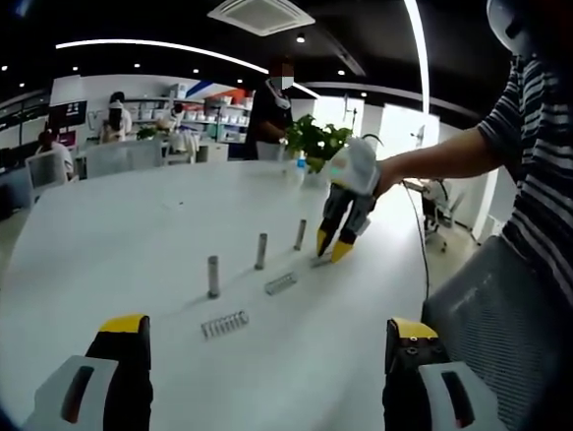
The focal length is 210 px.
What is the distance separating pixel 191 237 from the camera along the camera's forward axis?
359 millimetres

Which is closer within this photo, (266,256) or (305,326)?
(305,326)

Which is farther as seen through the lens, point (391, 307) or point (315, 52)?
point (315, 52)

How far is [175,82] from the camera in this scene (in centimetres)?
390.2

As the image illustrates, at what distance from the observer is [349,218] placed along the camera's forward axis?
325mm

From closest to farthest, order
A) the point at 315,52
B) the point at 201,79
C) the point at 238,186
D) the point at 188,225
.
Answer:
the point at 188,225, the point at 238,186, the point at 315,52, the point at 201,79

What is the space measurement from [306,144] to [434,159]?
2.265 ft

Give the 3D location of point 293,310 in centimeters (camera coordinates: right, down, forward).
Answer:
(1.0, 11.7, 23.9)

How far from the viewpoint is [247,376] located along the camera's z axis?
146mm

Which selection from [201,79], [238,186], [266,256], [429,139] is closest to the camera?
[266,256]

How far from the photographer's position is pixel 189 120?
13.136ft

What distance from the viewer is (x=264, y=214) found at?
523 millimetres

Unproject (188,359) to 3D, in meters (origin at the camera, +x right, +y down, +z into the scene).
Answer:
(-0.091, 0.136, 0.146)

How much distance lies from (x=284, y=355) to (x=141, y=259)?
25.7 cm

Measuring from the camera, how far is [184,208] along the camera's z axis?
0.482m

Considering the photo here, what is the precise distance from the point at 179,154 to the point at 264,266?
9.170 feet

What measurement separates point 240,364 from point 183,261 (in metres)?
0.191

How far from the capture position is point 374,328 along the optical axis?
8.68 inches

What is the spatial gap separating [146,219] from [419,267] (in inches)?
24.03

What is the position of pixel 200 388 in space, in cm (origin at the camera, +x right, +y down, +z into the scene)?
(-7.2, 14.9, 12.1)

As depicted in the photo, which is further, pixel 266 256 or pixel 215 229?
pixel 215 229

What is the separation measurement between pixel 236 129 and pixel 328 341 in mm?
5809

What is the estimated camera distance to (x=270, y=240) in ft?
1.307
